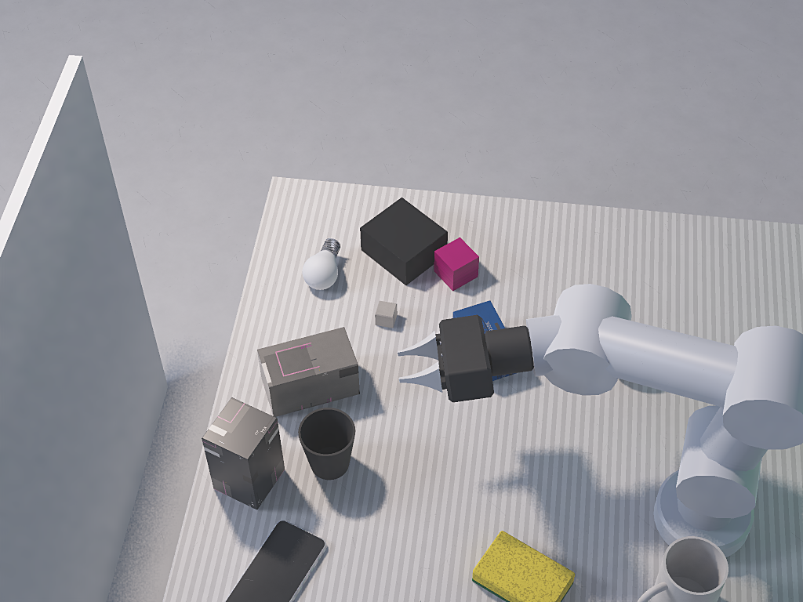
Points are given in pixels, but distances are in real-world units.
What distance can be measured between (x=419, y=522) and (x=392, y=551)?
5.4cm

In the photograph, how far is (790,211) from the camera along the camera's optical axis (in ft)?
9.677

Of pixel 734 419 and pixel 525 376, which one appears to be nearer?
pixel 734 419

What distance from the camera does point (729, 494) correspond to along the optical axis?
158.5 cm

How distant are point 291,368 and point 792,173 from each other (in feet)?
5.374

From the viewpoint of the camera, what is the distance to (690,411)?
1.846 meters

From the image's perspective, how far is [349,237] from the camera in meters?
2.044

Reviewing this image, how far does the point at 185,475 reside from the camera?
2550mm

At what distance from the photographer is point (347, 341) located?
1832 mm

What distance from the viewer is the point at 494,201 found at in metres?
2.087

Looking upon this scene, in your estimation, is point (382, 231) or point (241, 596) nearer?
point (241, 596)

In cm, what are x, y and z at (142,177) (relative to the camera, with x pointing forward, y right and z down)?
(302.7, -58.7, -28.0)

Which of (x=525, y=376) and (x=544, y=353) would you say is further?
(x=525, y=376)

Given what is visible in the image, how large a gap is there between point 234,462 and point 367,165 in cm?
146.5

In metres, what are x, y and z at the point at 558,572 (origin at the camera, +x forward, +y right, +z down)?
(1.668, 0.196, 0.339)

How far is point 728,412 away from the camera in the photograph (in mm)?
1462

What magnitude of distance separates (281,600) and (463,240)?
1.993 feet
